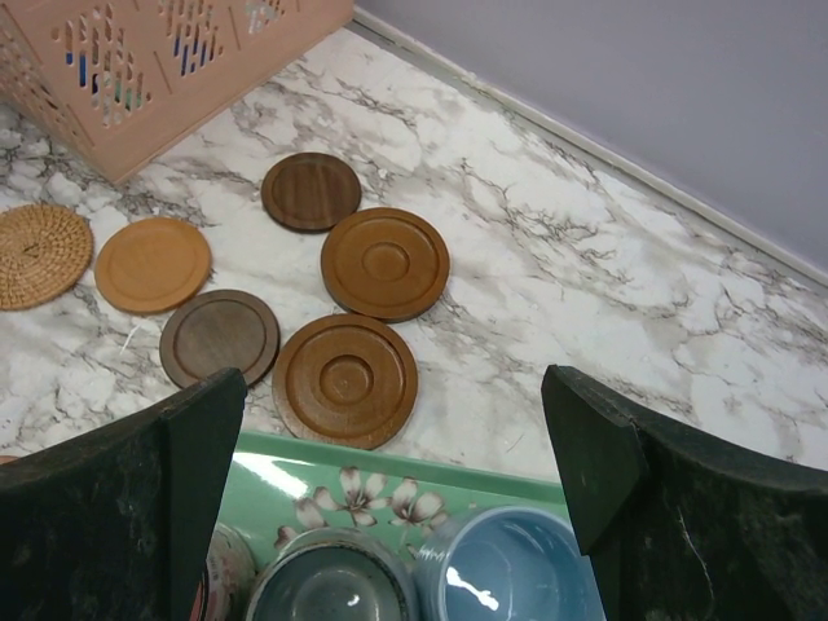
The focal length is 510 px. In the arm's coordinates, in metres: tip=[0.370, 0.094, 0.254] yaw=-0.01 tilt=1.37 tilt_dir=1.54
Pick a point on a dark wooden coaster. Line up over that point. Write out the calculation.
Dark wooden coaster: at (346, 369)
Spot straight below the gripper: (367, 495)
Error right in the picture ~ -0.020 m
Error up in the picture ~ 0.093 m
Picture right, in the arm's axes = (cos(yaw), sin(yaw)) = (cos(-0.01), sin(-0.01)) = (1.000, -0.010)
Picture up, in the arm's axes = (-sin(yaw), cos(yaw)) = (0.010, 1.000)
Move = error right * picture right + error up * picture up = -0.020 * (1.000, -0.010) + 0.093 * (0.010, 1.000) = (-0.019, 0.093) m
New position = tip + move = (0.370, 0.094) + (-0.019, 0.093) = (0.351, 0.187) m
Distance to move = sqrt((-0.019)**2 + 0.093**2) = 0.095 m
Lined up before moving (within 0.02 m)? 0.095 >= 0.02, so no
